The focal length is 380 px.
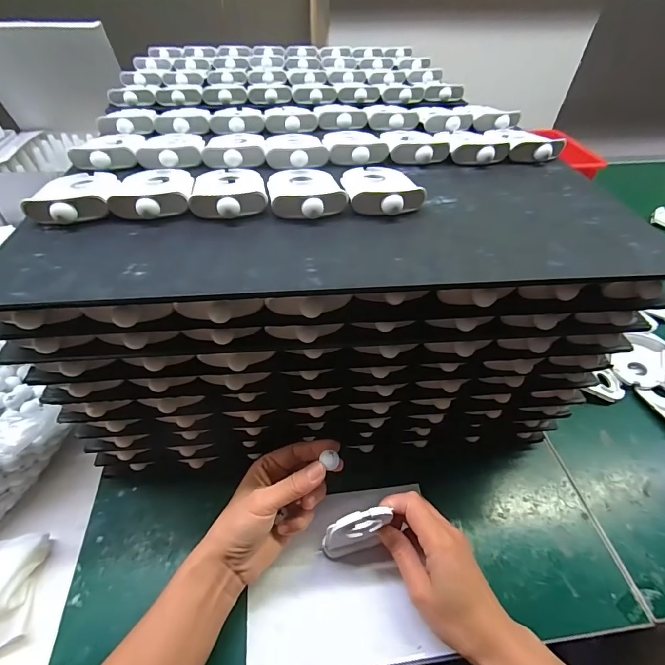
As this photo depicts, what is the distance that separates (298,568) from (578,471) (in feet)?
1.036

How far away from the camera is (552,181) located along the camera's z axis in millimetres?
361

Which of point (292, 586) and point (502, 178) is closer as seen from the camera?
point (292, 586)

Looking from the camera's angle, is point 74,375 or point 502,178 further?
point 502,178

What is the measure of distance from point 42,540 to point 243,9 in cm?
153.9

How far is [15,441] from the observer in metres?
0.321

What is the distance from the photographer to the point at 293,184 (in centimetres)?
31.8

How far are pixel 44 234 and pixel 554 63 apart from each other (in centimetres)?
143.4

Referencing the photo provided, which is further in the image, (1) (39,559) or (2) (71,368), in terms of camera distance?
(1) (39,559)

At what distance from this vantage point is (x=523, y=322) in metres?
0.294

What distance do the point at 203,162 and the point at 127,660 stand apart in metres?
0.394

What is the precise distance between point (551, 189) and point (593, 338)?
0.453 feet

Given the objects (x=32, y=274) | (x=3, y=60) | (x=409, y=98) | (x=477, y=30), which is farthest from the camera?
(x=477, y=30)

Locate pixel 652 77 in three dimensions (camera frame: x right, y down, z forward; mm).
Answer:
(881, -702, 1079)

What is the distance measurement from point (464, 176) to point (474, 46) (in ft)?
3.765

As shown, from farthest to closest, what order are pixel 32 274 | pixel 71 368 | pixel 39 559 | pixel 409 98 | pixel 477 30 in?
pixel 477 30 > pixel 409 98 > pixel 39 559 > pixel 71 368 > pixel 32 274

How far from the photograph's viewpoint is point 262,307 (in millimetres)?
253

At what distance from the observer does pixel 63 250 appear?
0.830ft

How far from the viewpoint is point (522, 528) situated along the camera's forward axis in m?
0.372

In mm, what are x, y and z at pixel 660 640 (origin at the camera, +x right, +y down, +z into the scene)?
(671, 632, 782)

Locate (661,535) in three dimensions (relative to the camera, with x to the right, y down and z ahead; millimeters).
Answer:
(320, 198, 375)

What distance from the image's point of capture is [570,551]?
35.8 cm

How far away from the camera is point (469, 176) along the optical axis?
0.366 m
